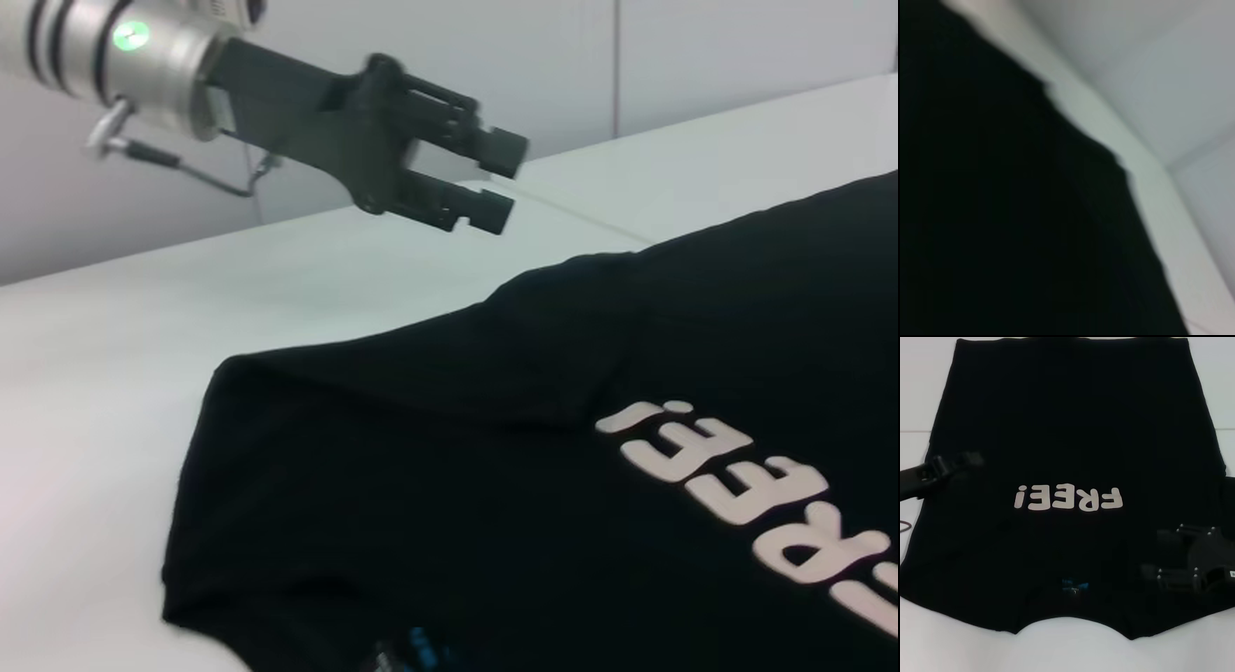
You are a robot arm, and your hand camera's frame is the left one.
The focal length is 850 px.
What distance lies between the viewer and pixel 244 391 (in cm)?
47.0

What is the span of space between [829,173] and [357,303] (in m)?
0.435

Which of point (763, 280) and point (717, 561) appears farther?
point (763, 280)

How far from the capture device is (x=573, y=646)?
0.292 m

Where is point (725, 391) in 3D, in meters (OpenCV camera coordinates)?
(0.137, 0.027, 0.435)

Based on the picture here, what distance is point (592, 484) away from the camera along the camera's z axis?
0.373 meters

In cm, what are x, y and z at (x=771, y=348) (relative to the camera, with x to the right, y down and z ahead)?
(17.2, 0.5, 47.0)

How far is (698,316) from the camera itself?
51.3 cm

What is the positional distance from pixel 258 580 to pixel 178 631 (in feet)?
0.109

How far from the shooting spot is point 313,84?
45.3 cm

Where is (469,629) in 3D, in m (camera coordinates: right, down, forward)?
(0.004, 0.103, 0.302)

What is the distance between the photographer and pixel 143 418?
466 millimetres

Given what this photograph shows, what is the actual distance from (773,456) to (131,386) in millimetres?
355

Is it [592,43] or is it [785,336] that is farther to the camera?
[592,43]

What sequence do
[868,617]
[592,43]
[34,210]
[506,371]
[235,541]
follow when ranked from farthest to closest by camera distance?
[592,43] → [34,210] → [506,371] → [235,541] → [868,617]

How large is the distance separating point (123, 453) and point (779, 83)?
0.865 meters

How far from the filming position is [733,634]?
28.9cm

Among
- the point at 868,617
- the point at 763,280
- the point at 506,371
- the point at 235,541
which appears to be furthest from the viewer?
the point at 763,280

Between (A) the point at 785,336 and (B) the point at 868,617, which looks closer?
(B) the point at 868,617

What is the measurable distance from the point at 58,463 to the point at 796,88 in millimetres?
911

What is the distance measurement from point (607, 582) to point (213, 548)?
16.0cm

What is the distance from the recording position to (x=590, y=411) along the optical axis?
0.429 m

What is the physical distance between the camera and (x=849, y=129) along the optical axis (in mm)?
855
